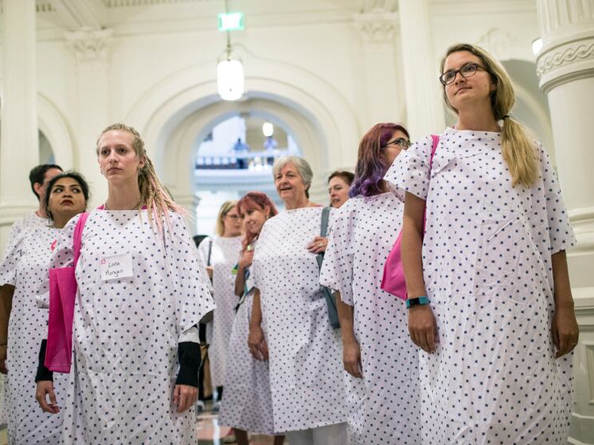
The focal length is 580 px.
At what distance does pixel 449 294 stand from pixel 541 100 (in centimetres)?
838

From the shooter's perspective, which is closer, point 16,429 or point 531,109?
point 16,429

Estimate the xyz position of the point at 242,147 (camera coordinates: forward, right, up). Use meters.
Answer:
(19.98, -1.89, 2.59)

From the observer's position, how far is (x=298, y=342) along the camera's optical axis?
322cm

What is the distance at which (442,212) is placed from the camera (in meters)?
1.94

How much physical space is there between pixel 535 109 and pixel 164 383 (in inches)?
342

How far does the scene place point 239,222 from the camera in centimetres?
573

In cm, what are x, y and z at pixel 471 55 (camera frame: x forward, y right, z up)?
(204, 62, 59)

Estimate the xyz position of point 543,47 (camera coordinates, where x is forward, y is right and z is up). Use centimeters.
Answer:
(347, 149, 106)

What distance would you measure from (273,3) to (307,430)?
7230 millimetres

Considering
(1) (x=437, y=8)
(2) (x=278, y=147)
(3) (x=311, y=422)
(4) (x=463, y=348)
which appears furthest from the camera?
(2) (x=278, y=147)

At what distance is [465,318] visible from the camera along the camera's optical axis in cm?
182

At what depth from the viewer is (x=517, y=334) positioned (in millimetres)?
1798

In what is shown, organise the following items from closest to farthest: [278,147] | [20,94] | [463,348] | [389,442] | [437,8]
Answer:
[463,348] < [389,442] < [20,94] < [437,8] < [278,147]

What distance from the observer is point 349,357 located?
8.70ft

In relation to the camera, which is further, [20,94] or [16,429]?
[20,94]

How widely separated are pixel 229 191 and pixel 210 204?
799 millimetres

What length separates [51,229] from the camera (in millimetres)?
3227

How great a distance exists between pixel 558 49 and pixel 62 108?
24.0 feet

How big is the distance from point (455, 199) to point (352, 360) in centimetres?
105

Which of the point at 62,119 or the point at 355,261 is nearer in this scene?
the point at 355,261

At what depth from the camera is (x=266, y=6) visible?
8.86 metres

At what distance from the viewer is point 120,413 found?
203 centimetres
